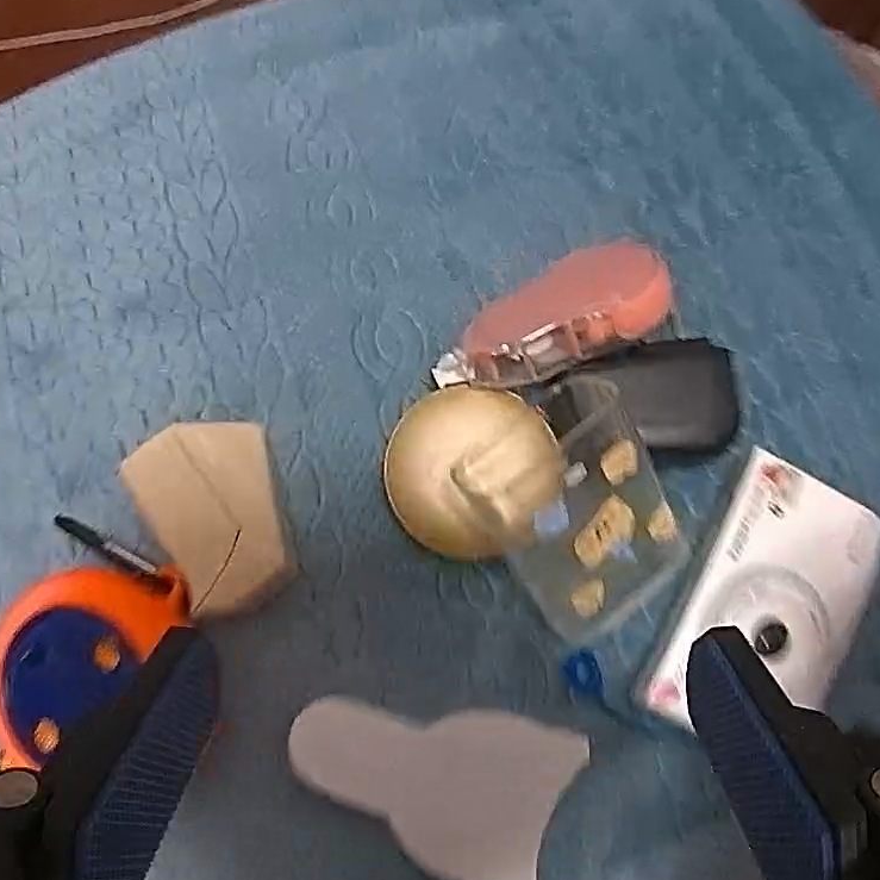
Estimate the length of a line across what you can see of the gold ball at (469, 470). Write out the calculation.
Actual span ≈ 5.3 cm
Edges: (423, 547), (515, 396)
Apparent span = √((515 − 423)² + (547 − 396)²) = 177 px
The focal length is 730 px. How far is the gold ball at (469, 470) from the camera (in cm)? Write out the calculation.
Depth = focal length × actual span ÷ apparent span = 730 × 5.3 ÷ 177 = 21.9 cm
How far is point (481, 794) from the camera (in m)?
0.189
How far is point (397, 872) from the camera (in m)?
0.199
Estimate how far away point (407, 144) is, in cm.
26.5
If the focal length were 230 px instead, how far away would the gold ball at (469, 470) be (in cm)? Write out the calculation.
Depth = focal length × actual span ÷ apparent span = 230 × 5.3 ÷ 177 = 6.9 cm
